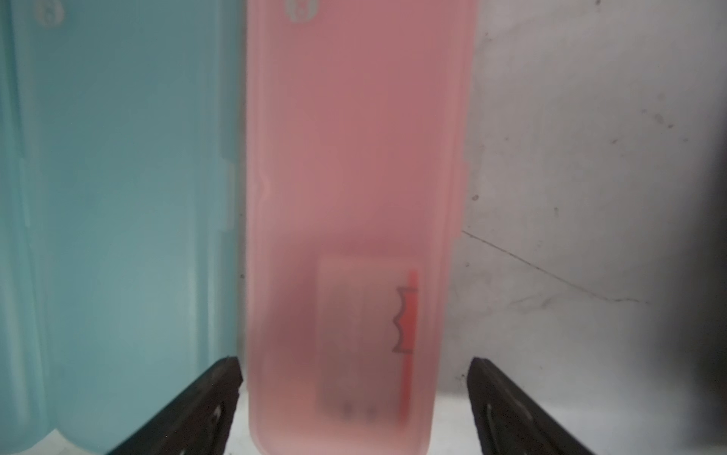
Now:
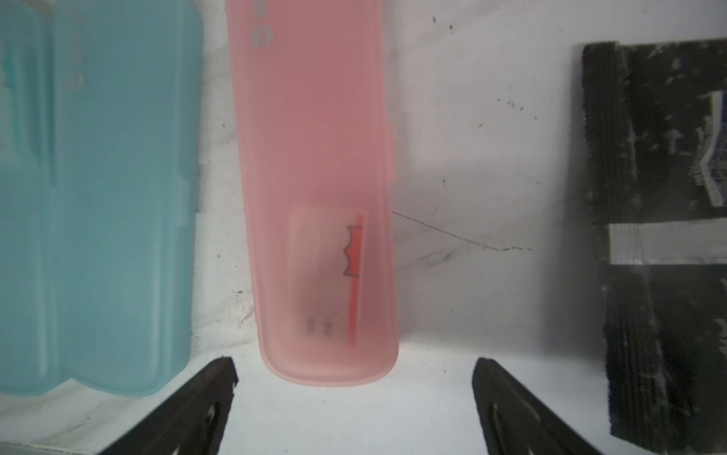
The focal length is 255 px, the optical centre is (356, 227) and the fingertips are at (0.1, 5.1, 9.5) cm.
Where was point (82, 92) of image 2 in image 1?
[61, 33]
